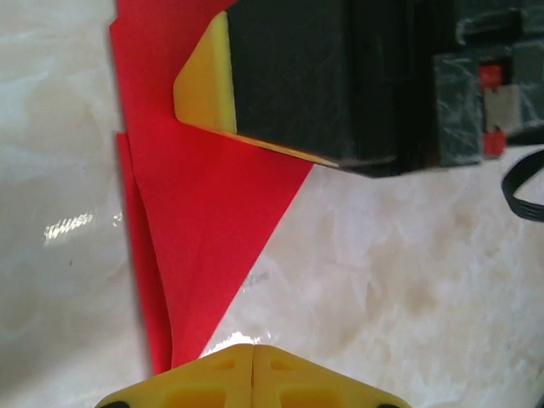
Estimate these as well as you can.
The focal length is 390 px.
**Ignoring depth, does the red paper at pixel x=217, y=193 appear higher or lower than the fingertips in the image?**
The red paper at pixel x=217, y=193 is higher in the image.

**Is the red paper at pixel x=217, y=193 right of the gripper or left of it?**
From what I can see, left.

